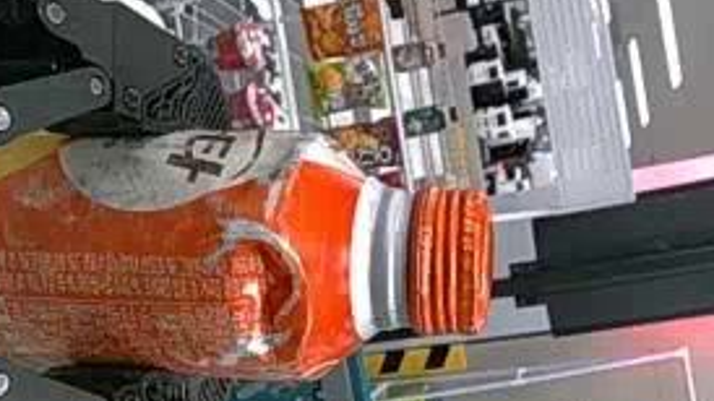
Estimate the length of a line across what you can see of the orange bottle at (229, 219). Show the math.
Real span ~ 5.8 cm
Opposite edges: (229, 134), (229, 376)
Span in pixels = 376 - 134 = 242 px
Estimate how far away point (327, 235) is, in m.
0.129
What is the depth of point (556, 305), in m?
1.472
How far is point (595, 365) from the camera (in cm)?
191.6
